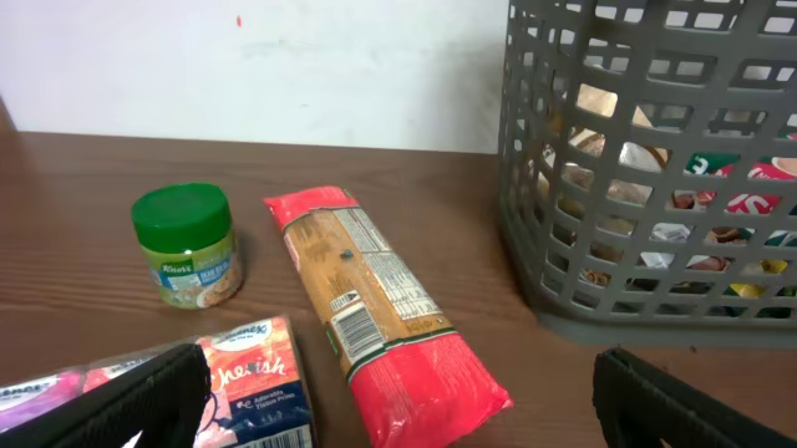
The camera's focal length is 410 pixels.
Question: If we cropped this photo down to only its right half, would the jar still be in it?
Answer: no

Question: Suppose the red pasta packet at <427, 392> gets towed away from the long multicoloured tissue pack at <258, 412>. Which side of the red pasta packet at <427, 392> is at the front, left or right?
Answer: right

Question: If the red pasta packet at <427, 392> had been mistakenly moved to exactly where the long multicoloured tissue pack is, which way would it need to go back in the image, left or right?
Answer: right

